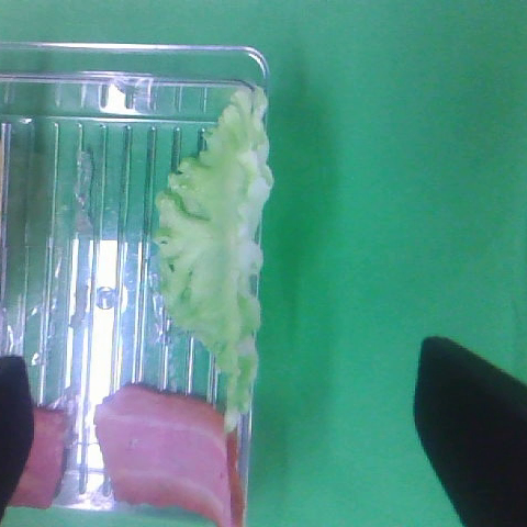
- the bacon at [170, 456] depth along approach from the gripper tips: 4 in
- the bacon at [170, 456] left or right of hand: Left
